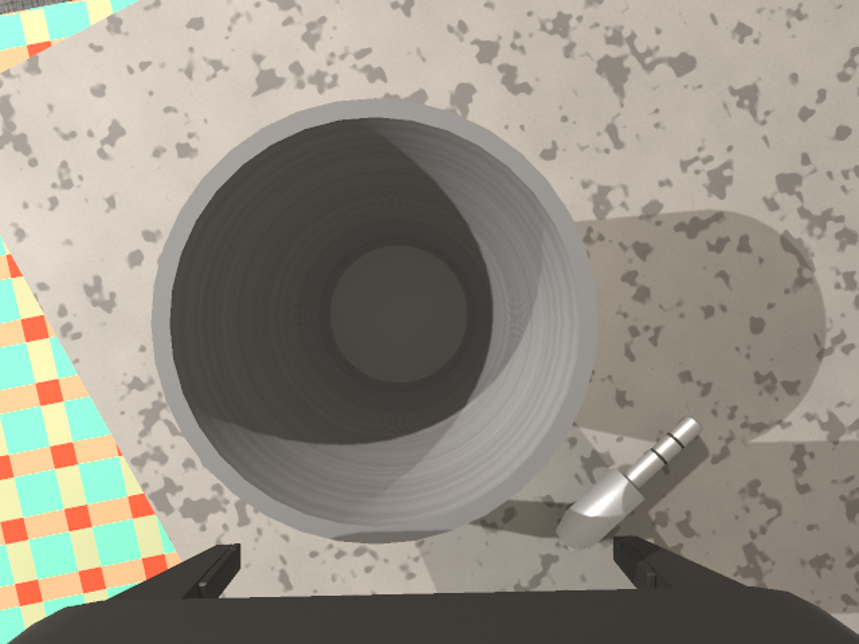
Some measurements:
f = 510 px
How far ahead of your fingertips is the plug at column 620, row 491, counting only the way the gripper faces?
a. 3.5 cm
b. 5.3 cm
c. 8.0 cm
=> a.
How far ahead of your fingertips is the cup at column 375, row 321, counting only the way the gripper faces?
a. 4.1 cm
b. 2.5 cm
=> a.
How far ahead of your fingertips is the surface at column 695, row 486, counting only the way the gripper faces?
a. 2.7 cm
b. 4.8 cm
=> b.
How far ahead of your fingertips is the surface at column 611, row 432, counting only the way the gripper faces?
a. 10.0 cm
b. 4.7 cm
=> b.
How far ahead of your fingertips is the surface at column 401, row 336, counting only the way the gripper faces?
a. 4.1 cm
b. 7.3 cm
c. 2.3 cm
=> a.
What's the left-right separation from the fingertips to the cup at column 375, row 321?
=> Left: 1.7 cm.
